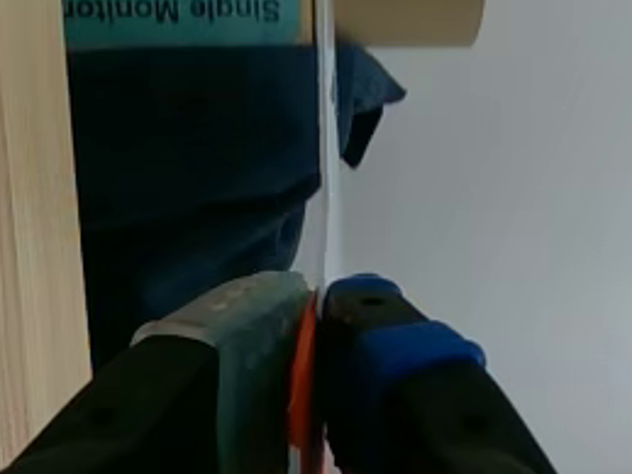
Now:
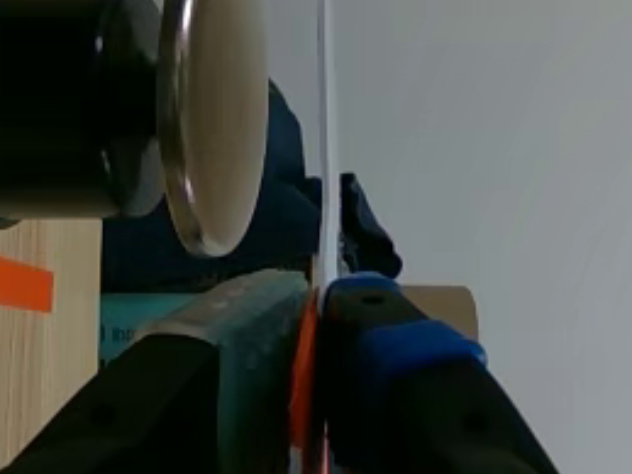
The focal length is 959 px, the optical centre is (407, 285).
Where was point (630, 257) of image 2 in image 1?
out of view
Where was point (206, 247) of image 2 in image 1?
moved
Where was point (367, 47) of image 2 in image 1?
out of view
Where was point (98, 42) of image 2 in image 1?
moved
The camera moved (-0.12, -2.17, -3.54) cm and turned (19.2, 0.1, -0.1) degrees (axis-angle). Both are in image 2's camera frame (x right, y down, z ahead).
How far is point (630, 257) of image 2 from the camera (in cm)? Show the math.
Match in image 1: out of view, so can't triangulate
Depth by eye ≈ 112.5 cm
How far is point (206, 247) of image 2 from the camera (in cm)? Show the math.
Match in image 1: it moved, so can't triangulate
Depth by eye ≈ 14.0 cm
